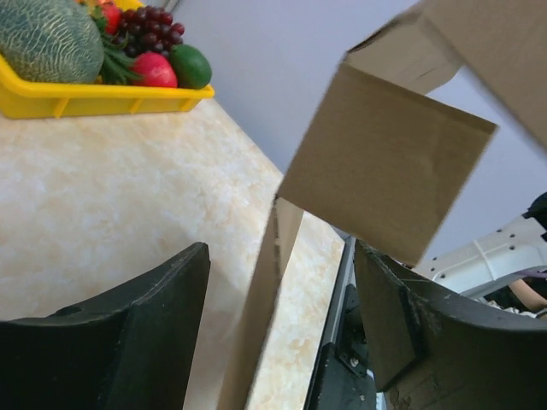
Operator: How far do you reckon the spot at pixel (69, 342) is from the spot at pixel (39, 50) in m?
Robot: 0.411
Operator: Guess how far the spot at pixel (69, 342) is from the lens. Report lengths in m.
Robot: 0.052
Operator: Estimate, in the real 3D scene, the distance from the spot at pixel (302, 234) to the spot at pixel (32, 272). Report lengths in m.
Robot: 0.483
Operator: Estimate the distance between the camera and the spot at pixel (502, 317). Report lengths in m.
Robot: 0.066
